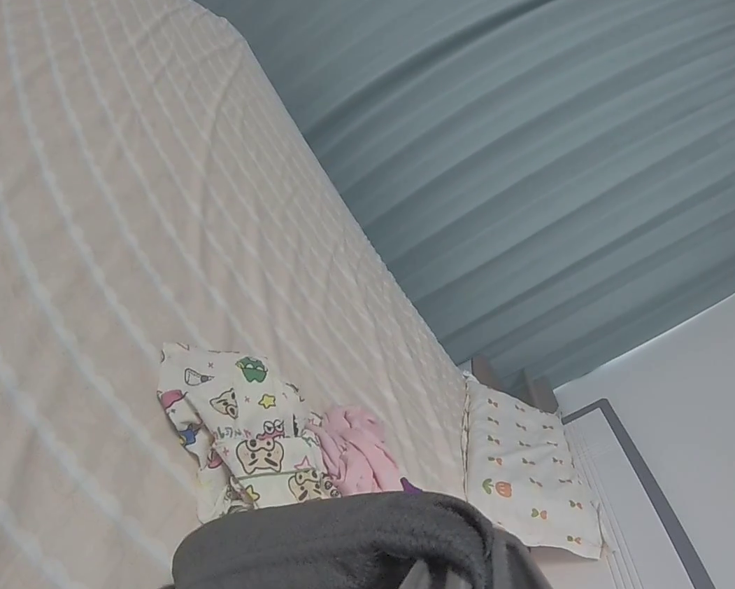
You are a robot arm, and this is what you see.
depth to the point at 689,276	1.246m
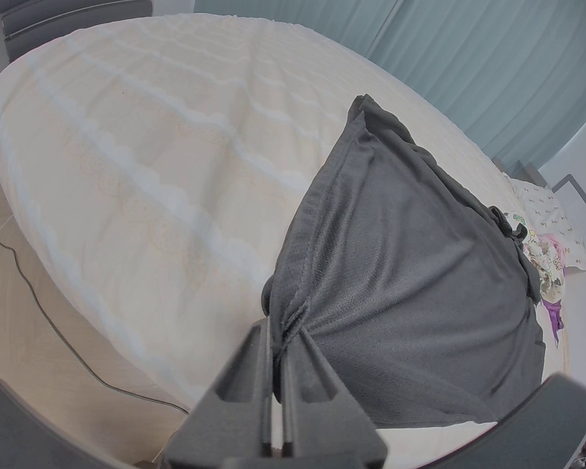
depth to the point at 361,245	0.149m
